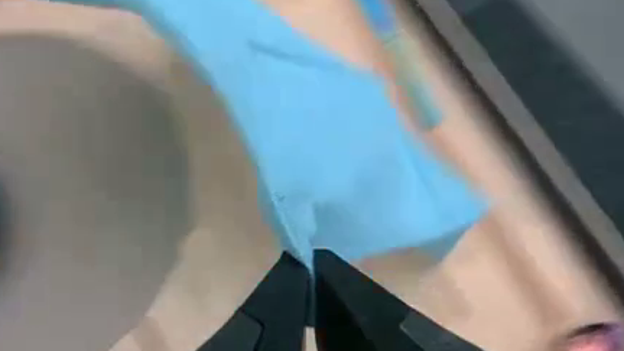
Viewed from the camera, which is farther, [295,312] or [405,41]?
[405,41]

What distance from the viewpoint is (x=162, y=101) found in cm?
49.5

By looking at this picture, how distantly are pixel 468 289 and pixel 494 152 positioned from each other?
0.158m

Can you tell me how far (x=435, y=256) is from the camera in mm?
484

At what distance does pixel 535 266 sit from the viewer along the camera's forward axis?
498mm

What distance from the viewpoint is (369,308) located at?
75 mm

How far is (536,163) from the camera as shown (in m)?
0.534

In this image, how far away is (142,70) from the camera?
0.504 meters

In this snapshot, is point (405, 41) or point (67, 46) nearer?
point (67, 46)

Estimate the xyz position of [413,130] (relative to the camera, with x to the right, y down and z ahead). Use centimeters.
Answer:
(11.0, -4.9, 53.3)

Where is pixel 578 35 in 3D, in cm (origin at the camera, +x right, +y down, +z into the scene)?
(90.5, -47.9, 171.4)

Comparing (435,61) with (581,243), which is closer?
(581,243)

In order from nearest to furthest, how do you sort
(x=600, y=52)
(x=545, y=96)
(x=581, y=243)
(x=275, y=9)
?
(x=581, y=243)
(x=275, y=9)
(x=545, y=96)
(x=600, y=52)

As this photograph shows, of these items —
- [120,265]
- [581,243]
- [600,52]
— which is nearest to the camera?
[120,265]

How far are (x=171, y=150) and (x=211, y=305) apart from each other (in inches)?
6.46

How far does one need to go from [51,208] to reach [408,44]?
1.435 ft

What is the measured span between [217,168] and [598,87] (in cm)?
73.4

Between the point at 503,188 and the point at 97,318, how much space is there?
43.4 centimetres

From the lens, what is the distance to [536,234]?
0.512 m

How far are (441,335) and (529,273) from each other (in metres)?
0.478

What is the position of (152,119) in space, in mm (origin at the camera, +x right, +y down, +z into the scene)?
(-171, -60, 486)

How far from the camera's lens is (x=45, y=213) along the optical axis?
43.1 centimetres

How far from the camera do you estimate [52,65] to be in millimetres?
488
